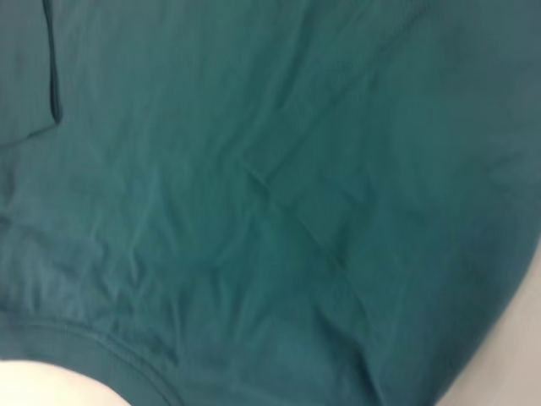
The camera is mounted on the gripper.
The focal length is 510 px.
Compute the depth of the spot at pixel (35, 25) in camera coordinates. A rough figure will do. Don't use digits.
thirty-eight centimetres

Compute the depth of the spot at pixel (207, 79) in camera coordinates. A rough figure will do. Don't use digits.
twenty-nine centimetres

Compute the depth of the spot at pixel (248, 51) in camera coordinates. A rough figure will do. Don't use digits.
twenty-eight centimetres

